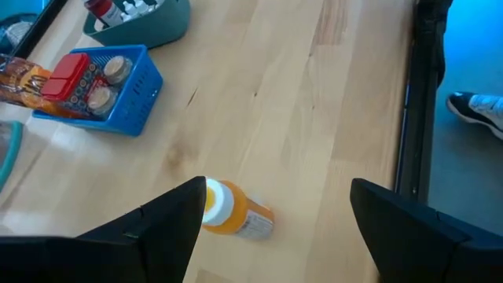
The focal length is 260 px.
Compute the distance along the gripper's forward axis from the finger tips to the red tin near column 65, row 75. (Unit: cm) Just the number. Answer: 20.5
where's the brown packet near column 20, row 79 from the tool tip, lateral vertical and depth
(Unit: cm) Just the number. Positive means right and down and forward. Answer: -30.7, -2.4, 23.0
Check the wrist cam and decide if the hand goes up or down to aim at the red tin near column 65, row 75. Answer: up
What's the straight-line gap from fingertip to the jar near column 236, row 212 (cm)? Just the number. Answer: 6.2
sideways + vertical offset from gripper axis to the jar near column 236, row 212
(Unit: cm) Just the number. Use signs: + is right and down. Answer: -2.1, 4.2
